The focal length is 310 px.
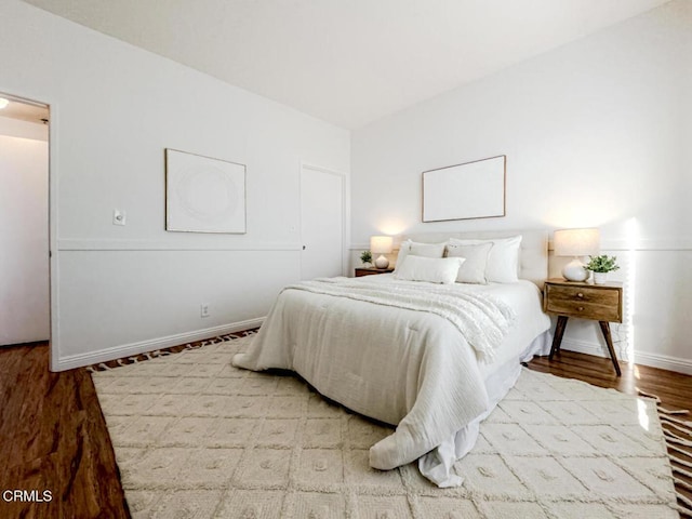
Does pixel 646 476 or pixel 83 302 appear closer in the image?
pixel 646 476

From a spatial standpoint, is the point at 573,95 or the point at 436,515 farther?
the point at 573,95

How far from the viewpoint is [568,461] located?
4.44 ft

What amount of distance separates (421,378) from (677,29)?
128 inches

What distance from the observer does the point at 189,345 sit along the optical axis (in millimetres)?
3025

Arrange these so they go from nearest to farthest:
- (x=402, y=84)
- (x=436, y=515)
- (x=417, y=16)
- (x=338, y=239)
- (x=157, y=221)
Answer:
(x=436, y=515) → (x=417, y=16) → (x=157, y=221) → (x=402, y=84) → (x=338, y=239)

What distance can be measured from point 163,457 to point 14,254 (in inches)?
127

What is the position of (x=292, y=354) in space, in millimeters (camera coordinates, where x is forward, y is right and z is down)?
(2186, -378, 668)

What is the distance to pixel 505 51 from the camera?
2.88 m

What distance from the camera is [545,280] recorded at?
2.73 meters

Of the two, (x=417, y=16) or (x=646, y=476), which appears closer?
(x=646, y=476)

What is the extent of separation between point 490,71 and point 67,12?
3.72 m

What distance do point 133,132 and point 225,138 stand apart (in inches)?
34.1

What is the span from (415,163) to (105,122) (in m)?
3.26

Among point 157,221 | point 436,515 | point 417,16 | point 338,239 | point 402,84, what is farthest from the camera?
point 338,239

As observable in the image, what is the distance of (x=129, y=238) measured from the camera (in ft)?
8.97

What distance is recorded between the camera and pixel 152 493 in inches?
46.7

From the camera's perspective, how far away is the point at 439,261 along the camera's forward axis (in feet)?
9.09

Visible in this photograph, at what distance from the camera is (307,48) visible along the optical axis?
9.18ft

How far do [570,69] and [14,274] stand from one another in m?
5.72

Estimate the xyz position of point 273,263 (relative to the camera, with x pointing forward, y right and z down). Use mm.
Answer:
(3861, -911, 47)

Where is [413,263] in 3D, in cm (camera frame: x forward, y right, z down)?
(295, 64, 4)

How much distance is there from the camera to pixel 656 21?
240cm
